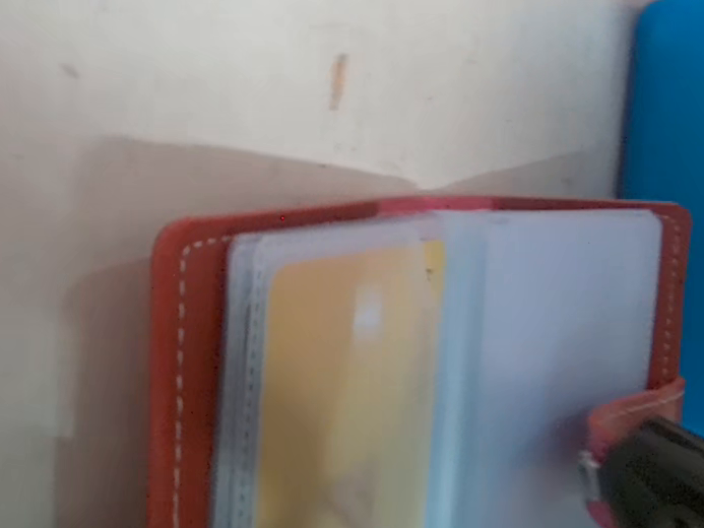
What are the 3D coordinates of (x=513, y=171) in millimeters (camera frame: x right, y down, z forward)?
(39, -22, 174)

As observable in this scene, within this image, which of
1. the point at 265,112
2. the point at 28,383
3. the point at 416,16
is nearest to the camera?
the point at 28,383

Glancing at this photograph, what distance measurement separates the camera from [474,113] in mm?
157

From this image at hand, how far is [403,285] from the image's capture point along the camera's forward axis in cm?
11.9

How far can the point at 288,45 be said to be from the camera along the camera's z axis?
113 millimetres

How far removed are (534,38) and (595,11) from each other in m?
0.034

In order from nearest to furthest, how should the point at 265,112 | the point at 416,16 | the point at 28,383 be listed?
the point at 28,383 < the point at 265,112 < the point at 416,16

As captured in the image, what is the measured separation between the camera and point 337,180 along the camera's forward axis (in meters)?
0.127

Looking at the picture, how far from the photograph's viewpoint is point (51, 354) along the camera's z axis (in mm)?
92

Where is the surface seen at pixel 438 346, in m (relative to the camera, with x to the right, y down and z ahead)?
(0.015, 0.014, 0.132)

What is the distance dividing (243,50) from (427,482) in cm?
8.3

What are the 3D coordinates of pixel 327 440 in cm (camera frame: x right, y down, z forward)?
(-0.4, 2.5, 10.9)

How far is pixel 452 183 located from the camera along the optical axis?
0.154 m

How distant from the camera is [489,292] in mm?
142

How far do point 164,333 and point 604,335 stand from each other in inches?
4.69

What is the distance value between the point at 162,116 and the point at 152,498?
0.050 m

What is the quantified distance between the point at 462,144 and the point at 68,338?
9.6cm

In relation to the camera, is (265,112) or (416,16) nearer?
(265,112)

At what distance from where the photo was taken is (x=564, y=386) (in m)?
0.167

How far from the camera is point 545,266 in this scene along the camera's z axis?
0.505ft

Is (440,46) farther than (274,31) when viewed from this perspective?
Yes

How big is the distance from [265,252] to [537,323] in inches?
3.19
